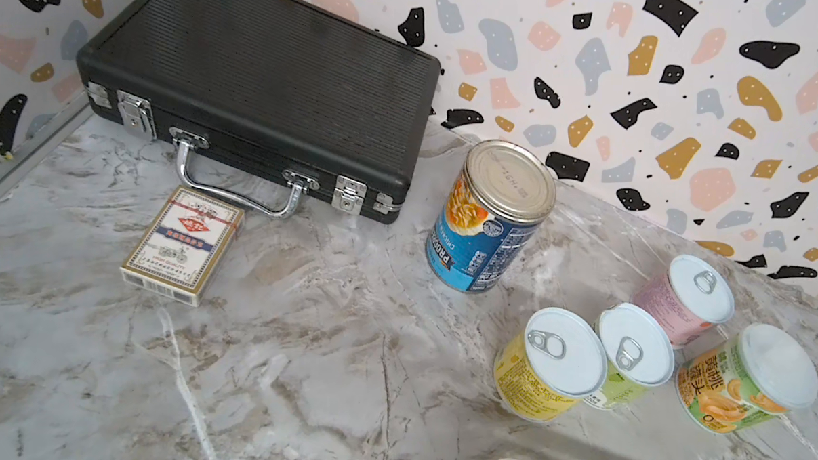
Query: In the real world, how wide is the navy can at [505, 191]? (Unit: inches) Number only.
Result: 3.0
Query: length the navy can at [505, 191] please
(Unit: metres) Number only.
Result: 0.134
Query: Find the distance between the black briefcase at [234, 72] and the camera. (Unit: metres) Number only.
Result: 0.419
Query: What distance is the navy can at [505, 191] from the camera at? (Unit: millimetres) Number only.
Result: 378
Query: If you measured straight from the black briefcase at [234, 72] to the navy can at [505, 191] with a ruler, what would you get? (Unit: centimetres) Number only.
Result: 26.8
